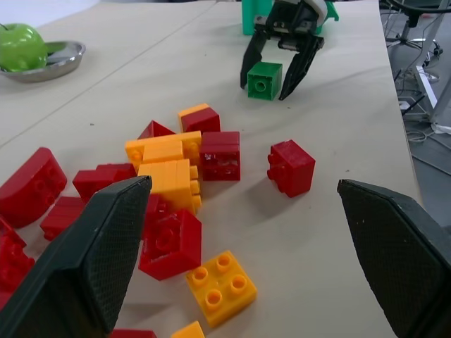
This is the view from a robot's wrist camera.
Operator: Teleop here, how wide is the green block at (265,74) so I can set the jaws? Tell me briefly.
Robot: Roughly 4.1 centimeters.
